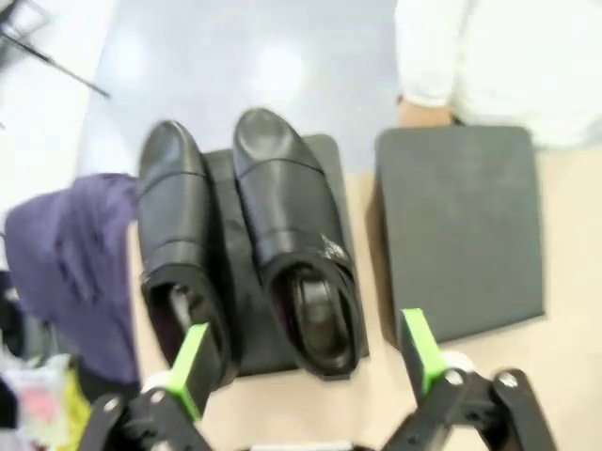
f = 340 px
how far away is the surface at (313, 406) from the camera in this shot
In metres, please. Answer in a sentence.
Measured from the camera, the surface at (313, 406) is 0.398 metres away.

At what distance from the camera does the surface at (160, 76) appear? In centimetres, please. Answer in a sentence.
The depth of the surface at (160, 76) is 163.8 centimetres.

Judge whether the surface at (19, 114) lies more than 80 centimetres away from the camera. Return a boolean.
true

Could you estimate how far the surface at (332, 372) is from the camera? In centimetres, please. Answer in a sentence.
In this image, the depth of the surface at (332, 372) is roughly 30.6 centimetres.

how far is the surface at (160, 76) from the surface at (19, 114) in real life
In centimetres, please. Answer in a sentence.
A string stretched from the surface at (19, 114) to the surface at (160, 76) would measure 118.6 centimetres.

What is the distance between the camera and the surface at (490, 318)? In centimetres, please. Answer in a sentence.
In this image, the depth of the surface at (490, 318) is roughly 35.2 centimetres.

